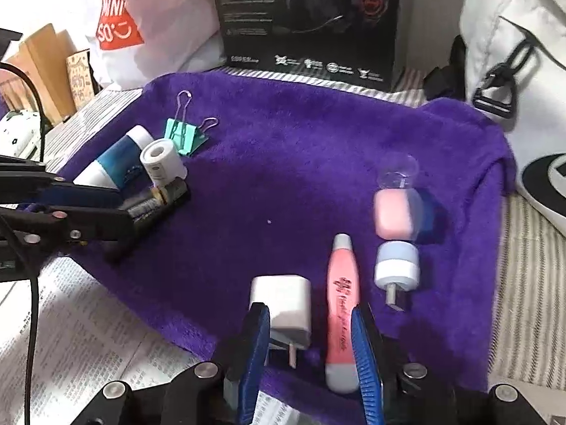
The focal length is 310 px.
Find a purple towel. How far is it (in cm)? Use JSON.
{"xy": [285, 172], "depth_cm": 22.4}
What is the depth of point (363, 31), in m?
0.25
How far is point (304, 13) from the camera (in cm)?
25.4
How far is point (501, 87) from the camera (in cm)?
16.0
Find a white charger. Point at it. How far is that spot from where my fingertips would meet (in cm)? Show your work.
Where the fingertips would meet: at (313, 318), depth ≈ 12.9 cm
White charger: at (285, 294), depth ≈ 14.1 cm
Ahead = object depth - fingertip depth = 14.1 - 12.9 = 1.2 cm
Right of the fingertips ≈ -1.3 cm
Down from the fingertips ≈ -0.8 cm
Distance = sqrt(ahead^2 + right^2 + down^2) = sqrt(1.2^2 + (-1.3)^2 + (-0.8)^2) = 1.9 cm
